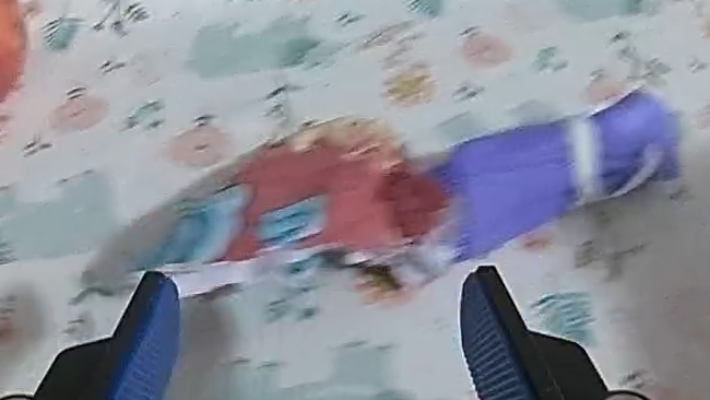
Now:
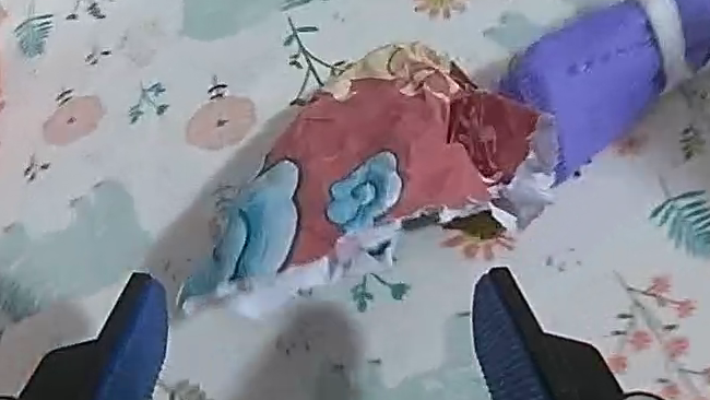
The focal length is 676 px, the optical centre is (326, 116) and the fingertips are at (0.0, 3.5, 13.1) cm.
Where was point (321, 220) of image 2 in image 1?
[256, 232]
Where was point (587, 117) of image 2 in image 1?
[501, 211]
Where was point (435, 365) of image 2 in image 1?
[322, 378]
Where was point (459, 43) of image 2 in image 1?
[413, 128]
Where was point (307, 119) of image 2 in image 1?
[268, 158]
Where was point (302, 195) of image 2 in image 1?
[247, 211]
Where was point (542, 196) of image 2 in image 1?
[440, 265]
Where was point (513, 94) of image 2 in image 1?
[442, 178]
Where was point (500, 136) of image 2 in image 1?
[419, 208]
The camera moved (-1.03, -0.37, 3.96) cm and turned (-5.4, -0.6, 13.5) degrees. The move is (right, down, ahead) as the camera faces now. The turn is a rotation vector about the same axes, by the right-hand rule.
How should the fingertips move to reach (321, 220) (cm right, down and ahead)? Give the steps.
Same point in image 1: (256, 232)
Lens distortion: small
Without the rotation = (256, 232) rotated by (5.4, 0.6, -13.5) degrees = (285, 180)
Parallax in y = 180 - 220 = -40 px
Pixels from centre = 180 - 116 = 64 px
Depth = (focal length * move down - pixels from centre * move ahead) / parallax = (676 * (-0.37) - 64 * 3.96) / (-40) = (-250.12 - 253.44) / (-40) = -503.56 / (-40) = 12.6 cm
Right of the camera = (x - centre x) * depth / focal length = (321 - 326) * 12.6 / 676 = -0.1 cm
Down from the camera = (y - centre y) * depth / focal length = (220 - 116) * 12.6 / 676 = 1.9 cm
From the fingertips = (right, down, depth) - fingertips = (-0.1, 1.9, 12.6) - (0.0, 3.5, 13.1) = (-0.1, -1.6, -0.5) cm
Between the fingers? maybe
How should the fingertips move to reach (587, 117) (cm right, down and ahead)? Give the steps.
Same point in image 1: (501, 211)
Lens distortion: too large to triangulate
Estimated depth ~ 17.5 cm
Right of the camera ~ 7.1 cm
Down from the camera ~ 0.0 cm
From the fingertips = (right, down, depth) - fingertips = (7.1, 0.0, 17.5) - (0.0, 3.5, 13.1) = (7.1, -3.5, 4.4) cm
Between the fingers? no
